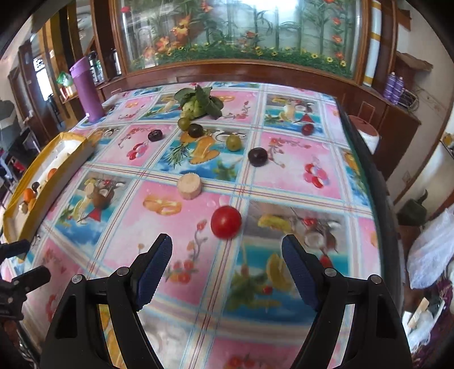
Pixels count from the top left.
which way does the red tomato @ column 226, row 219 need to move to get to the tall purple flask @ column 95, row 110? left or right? left
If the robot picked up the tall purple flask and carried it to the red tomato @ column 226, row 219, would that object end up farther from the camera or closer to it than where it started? closer
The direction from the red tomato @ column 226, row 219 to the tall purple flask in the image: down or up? up
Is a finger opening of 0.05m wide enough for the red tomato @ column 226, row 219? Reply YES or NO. YES.
